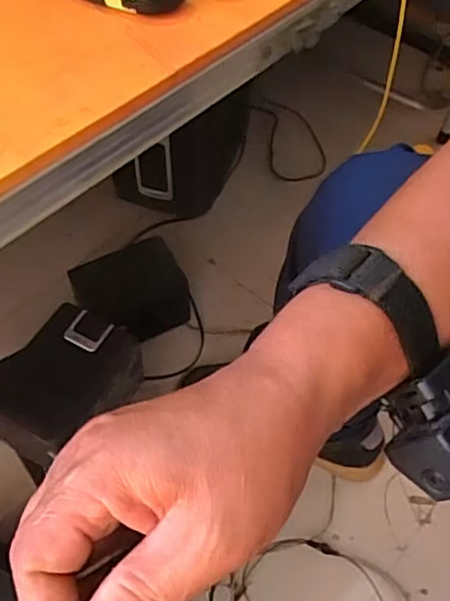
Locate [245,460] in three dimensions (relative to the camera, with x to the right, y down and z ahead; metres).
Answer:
(0.007, 0.055, 0.211)

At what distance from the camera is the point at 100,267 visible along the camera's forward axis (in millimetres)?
856

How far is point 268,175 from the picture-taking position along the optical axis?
1064 mm

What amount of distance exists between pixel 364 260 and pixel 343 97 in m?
0.873

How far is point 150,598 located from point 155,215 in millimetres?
862

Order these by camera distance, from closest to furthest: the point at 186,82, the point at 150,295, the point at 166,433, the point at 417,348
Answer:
the point at 166,433, the point at 417,348, the point at 186,82, the point at 150,295

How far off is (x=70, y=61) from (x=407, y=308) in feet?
0.815

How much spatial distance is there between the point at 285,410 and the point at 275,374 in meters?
0.016

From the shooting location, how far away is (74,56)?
1.205 ft

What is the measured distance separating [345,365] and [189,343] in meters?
0.641

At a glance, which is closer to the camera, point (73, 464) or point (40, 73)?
point (73, 464)

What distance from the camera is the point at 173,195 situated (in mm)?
996

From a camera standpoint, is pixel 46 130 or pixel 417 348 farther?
pixel 46 130

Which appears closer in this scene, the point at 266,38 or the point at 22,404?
the point at 266,38

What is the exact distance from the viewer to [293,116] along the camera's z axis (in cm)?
102.3

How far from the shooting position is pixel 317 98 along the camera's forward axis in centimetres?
103.8

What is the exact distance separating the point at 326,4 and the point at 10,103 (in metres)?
0.244

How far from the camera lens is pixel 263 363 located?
23.9cm

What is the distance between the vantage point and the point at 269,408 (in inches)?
8.77

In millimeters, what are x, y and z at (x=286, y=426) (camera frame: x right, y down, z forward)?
(23, 46, 223)

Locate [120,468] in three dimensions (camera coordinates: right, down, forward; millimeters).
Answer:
(-36, 58, 209)

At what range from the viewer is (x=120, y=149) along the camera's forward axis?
0.370 metres

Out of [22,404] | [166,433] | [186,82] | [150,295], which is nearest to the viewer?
[166,433]
